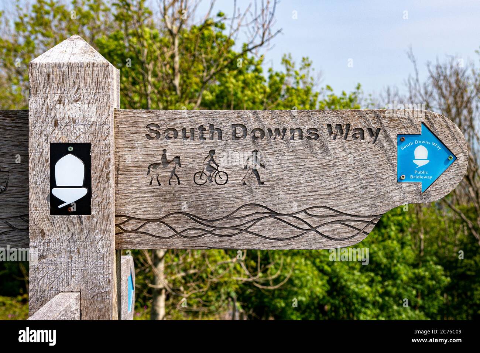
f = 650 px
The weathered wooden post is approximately 13.2cm in width.
